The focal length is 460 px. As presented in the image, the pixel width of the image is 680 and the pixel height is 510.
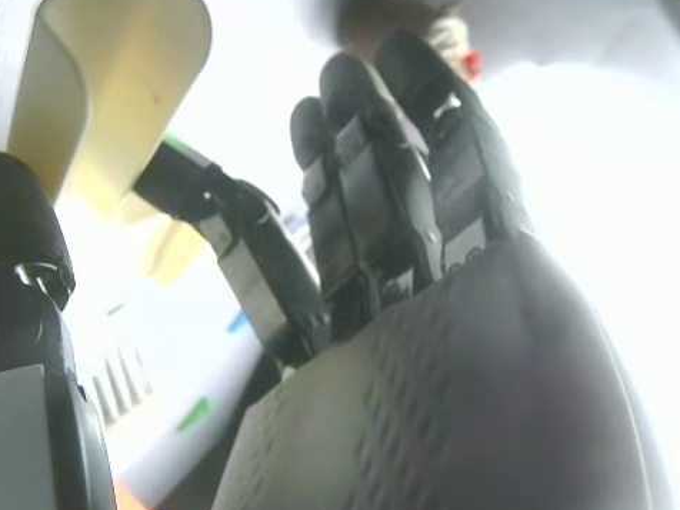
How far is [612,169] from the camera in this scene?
0.311m

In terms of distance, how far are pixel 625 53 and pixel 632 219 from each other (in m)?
0.120

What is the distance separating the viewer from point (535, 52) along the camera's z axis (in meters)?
0.291

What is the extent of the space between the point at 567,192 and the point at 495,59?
113 millimetres

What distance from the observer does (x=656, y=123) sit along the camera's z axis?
10.85 inches

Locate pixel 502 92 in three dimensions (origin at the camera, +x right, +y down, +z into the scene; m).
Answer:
(0.113, -0.113, 0.320)

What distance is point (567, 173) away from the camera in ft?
1.094

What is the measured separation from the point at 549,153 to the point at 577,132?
0.089 feet

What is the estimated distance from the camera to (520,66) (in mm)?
301

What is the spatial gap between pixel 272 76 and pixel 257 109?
20 mm

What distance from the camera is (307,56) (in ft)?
0.834

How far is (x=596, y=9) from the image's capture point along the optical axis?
10.31 inches

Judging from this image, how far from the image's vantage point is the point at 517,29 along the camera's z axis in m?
0.290

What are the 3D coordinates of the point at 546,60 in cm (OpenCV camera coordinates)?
(13.0, -12.3, 29.0)

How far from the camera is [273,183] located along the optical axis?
0.328 metres

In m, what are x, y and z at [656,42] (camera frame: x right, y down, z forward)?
(0.177, -0.119, 0.254)

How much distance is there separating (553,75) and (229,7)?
0.211 metres
